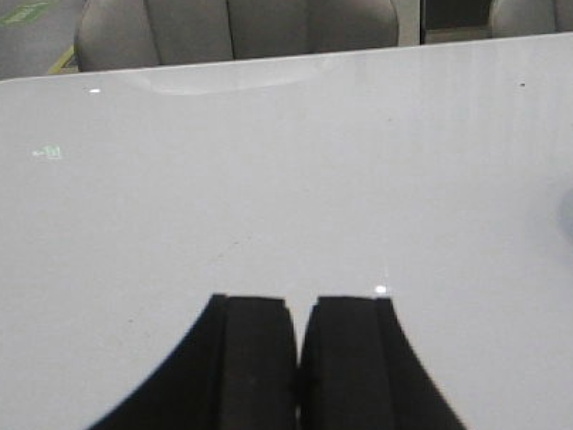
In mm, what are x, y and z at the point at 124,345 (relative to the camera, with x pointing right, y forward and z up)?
(-92, 400, -74)

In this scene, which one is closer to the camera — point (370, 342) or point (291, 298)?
point (370, 342)

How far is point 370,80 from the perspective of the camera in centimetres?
78.4

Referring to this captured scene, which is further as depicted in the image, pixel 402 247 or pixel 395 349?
pixel 402 247

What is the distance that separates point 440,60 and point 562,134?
0.252 metres

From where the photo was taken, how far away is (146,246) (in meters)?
0.497

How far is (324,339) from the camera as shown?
10.3cm

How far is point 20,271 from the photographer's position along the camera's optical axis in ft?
1.575

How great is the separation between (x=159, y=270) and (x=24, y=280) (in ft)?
0.294

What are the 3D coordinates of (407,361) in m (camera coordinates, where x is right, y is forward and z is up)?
(0.017, 0.098, -0.021)

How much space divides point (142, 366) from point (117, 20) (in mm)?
787

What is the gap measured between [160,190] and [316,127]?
0.584 ft

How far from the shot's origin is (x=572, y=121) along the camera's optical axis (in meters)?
0.634

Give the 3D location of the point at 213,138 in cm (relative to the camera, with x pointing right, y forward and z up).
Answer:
(-7.0, 66.7, 7.4)

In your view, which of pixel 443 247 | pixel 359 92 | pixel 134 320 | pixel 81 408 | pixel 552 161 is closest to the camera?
pixel 81 408

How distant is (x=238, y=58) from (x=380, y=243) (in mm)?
766

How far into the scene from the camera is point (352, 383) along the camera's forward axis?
0.092 m

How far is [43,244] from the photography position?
0.511 meters

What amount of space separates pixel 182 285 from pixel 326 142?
0.241 m

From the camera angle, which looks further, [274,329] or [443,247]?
[443,247]

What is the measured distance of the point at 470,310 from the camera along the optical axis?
15.87 inches

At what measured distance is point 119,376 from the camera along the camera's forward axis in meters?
0.378

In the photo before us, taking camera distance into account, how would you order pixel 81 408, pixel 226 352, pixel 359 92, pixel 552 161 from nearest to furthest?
pixel 226 352
pixel 81 408
pixel 552 161
pixel 359 92
